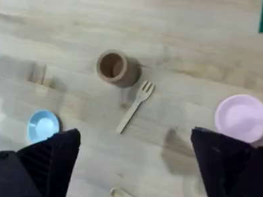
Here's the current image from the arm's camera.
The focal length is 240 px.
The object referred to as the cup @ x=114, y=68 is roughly 8 cm long.
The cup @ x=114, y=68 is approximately 5 cm in width.
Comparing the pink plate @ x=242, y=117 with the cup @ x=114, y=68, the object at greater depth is the cup.
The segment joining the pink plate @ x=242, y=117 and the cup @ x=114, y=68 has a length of 24 cm.
